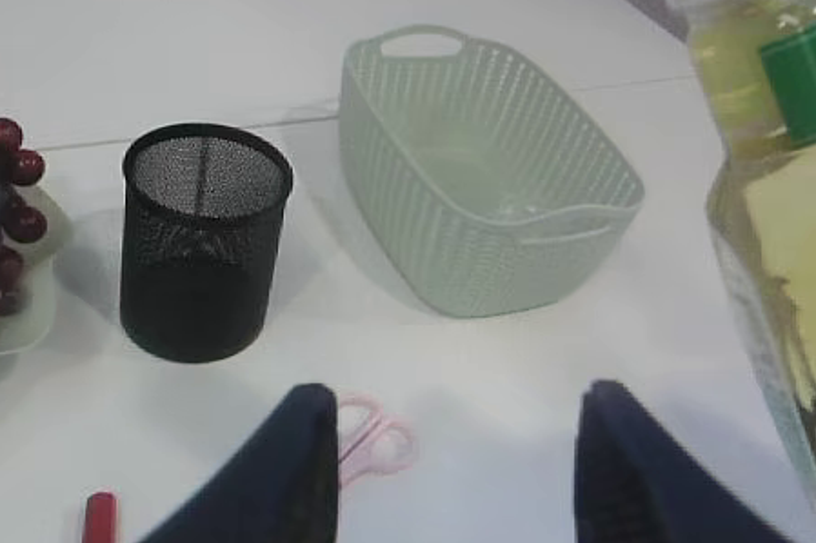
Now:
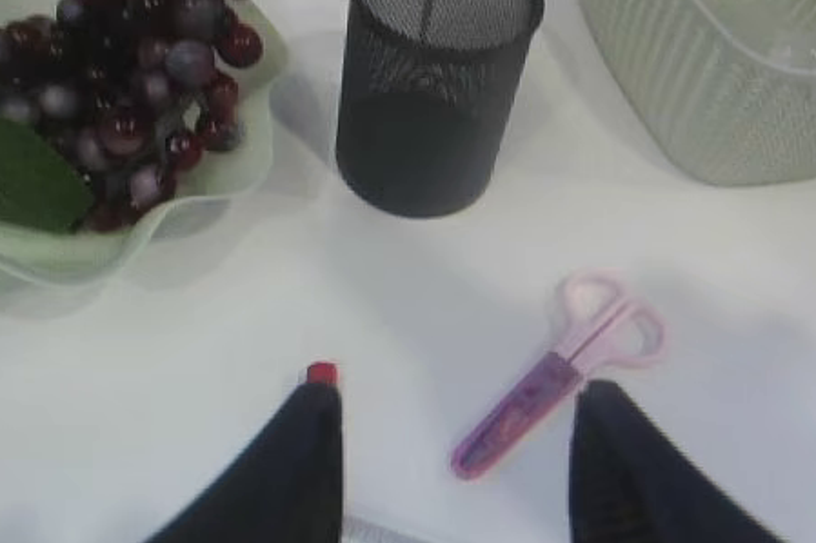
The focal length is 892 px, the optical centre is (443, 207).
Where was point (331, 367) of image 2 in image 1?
[110, 497]
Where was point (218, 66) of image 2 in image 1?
[5, 242]
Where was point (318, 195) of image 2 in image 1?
[102, 349]
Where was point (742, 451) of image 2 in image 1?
[477, 539]
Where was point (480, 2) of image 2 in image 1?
[244, 179]
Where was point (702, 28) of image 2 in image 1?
[426, 192]
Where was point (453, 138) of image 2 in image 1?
[221, 292]
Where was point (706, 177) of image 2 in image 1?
[449, 314]
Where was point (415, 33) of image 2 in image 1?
[187, 207]
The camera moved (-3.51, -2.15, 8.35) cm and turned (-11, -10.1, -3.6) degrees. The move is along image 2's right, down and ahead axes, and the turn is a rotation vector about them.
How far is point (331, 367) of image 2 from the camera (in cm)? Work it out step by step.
In image 1: (110, 497)
Lens distortion: small
With the camera's turn undone = (110, 497) rotated by (11, 10.1, 3.6) degrees = (279, 293)
Shift in y = 293 − 367 = -74 px
Pixels from centre = 293 − 207 = 86 px
Depth = (focal length × move down − pixels from centre × move ahead) / shift = (892 × (-2.15) − 86 × 8.35) / (-74) = (-1917.8 − 718.1) / (-74) = -2635.9 / (-74) = 35.6 cm
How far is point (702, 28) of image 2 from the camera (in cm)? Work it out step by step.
In image 1: (426, 192)
Lens distortion: small
With the camera's turn undone = (426, 192) rotated by (11, 10.1, 3.6) degrees = (593, 20)
Shift in x = 593 − 702 = -109 px
Pixels from centre = 593 − 443 = 150 px
Depth = (focal length × move right − pixels from centre × move ahead) / shift = (892 × (-3.51) − 150 × 8.35) / (-109) = (-3130.92 − 1252.5) / (-109) = -4383.42 / (-109) = 40.2 cm
